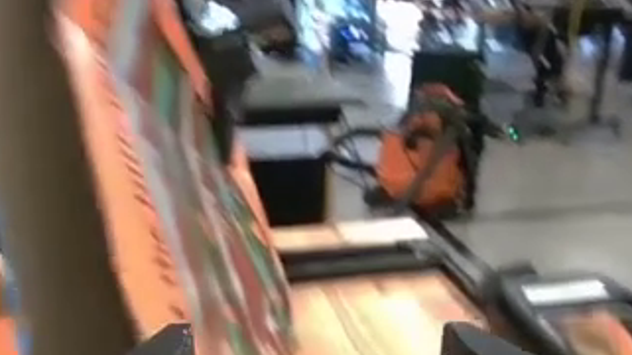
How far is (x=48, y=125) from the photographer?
0.549 feet

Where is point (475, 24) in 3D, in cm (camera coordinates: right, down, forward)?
(111.0, -106.3, 472.4)

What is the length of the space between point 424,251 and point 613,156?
12.263 ft

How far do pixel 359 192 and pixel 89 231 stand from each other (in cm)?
310.3

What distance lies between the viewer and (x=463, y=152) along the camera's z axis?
3169 mm

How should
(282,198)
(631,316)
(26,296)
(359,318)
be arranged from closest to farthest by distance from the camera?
(26,296)
(631,316)
(359,318)
(282,198)

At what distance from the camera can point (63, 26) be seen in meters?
0.163

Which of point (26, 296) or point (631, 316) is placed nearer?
point (26, 296)

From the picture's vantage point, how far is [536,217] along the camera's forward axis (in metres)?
3.272

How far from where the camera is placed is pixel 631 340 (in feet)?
1.462

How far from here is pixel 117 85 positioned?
0.625 ft

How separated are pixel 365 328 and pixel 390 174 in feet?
7.801

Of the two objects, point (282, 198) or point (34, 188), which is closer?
point (34, 188)

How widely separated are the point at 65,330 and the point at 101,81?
68mm

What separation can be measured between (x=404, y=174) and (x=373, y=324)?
7.750ft

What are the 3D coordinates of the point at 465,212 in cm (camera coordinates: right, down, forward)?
(73.9, 17.7, 326.3)

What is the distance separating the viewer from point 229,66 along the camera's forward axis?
0.425 m

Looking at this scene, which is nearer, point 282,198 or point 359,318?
point 359,318

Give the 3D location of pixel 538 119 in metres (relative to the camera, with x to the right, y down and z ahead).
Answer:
(1.562, -0.400, 4.719)

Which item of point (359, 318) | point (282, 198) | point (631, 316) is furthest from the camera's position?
point (282, 198)

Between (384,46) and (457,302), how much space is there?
4090 millimetres

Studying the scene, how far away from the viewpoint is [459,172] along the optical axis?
3.178 m

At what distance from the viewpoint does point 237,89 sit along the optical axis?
0.434 meters
